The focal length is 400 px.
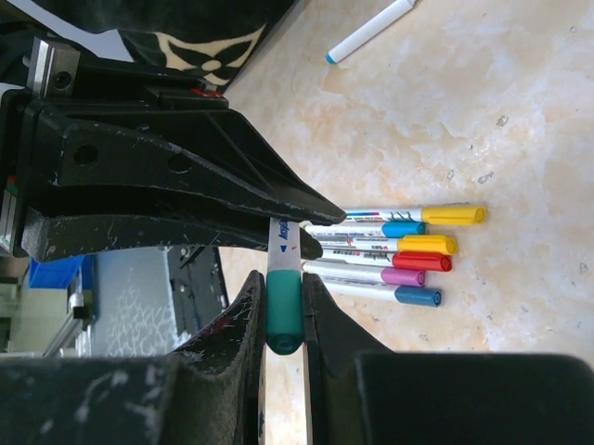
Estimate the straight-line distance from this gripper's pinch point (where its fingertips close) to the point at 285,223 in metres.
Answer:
0.035

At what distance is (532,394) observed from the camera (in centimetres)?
3.2

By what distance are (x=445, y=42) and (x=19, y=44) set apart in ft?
0.885

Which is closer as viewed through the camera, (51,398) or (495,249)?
(51,398)

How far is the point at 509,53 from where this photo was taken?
0.857ft

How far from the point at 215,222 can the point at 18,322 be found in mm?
6188

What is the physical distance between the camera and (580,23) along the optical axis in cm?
23.2

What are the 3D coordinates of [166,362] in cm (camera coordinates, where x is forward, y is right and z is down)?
(3.4, -1.1, 1.2)

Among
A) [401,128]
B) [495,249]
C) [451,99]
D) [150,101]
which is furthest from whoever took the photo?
[401,128]

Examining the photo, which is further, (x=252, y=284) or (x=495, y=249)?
(x=495, y=249)

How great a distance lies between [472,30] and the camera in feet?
0.931

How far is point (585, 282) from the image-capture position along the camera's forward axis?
21.1 centimetres

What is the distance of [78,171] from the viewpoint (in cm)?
12.7

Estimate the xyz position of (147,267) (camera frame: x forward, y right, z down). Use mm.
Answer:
(652, -243, 73)

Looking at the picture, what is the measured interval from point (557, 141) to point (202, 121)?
202 mm

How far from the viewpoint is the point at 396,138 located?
32.1 cm

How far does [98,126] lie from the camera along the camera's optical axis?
12.4cm

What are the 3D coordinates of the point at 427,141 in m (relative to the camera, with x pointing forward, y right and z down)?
(0.299, 0.098, -0.061)

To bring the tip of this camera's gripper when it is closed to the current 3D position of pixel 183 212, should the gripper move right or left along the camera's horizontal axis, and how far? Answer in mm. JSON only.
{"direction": "left", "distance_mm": 45}

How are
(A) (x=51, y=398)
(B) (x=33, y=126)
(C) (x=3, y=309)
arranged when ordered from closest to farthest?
(A) (x=51, y=398)
(B) (x=33, y=126)
(C) (x=3, y=309)

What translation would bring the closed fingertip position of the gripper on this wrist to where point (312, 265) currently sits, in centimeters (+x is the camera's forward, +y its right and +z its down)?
(20.7, 1.6, 1.7)

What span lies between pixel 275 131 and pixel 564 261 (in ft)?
1.027

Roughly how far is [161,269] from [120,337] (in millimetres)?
186

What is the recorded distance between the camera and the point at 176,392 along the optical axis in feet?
0.107

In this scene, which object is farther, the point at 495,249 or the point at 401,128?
the point at 401,128

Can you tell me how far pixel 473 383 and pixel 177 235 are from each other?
149 millimetres

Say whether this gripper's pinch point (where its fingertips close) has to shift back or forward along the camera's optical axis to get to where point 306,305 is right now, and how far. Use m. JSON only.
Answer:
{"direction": "back", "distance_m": 0.041}
